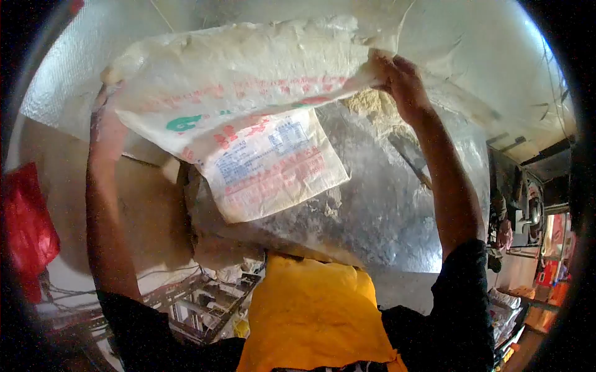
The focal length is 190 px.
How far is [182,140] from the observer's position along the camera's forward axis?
1.238ft

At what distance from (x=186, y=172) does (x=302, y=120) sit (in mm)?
621

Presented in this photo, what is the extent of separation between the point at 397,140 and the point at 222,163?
0.676m

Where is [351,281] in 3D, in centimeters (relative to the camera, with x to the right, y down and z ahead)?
(14.2, 22.4, 41.0)

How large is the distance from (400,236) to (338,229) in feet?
0.794

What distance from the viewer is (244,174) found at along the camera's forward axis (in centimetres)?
67.8

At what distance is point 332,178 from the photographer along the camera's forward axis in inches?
25.00

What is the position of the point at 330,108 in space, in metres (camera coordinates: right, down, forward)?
(0.146, -0.319, 0.697)

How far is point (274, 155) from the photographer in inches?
26.91

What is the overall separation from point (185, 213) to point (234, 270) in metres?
0.457

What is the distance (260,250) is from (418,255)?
0.598 meters

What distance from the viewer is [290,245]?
0.630 metres

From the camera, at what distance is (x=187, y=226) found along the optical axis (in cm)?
84.5

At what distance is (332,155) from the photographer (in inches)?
25.63

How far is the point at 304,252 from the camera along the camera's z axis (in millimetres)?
623

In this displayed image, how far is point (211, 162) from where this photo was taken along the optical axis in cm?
60.7

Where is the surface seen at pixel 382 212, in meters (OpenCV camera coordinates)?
(0.317, 0.085, 0.620)

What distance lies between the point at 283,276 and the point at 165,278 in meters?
0.662
